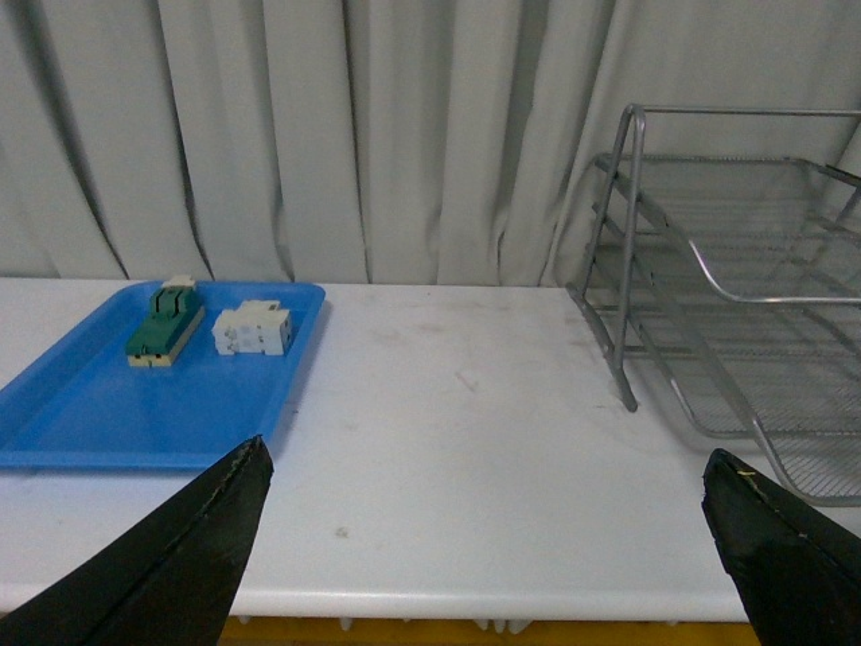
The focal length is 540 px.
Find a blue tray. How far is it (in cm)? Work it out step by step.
Location: (81, 404)
Opposite edges: (18, 376), (296, 376)
Apparent span = 296 − 18 = 278 px
True span ≈ 26.4 cm
Depth = focal length × true span ÷ apparent span = 540 × 26.4 ÷ 278 = 51.3 cm
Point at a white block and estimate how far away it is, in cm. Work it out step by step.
Location: (253, 330)
Opposite edges: (213, 326), (291, 328)
Apparent span = √((291 − 213)² + (328 − 326)²) = 78 px
True span ≈ 8.4 cm
Depth = focal length × true span ÷ apparent span = 540 × 8.4 ÷ 78 = 58.2 cm
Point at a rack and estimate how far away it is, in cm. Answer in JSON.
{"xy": [627, 256], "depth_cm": 52.2}
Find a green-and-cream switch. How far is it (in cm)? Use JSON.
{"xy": [166, 325], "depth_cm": 60.0}
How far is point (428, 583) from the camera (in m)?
0.363
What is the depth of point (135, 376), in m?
0.558
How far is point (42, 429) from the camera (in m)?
0.487
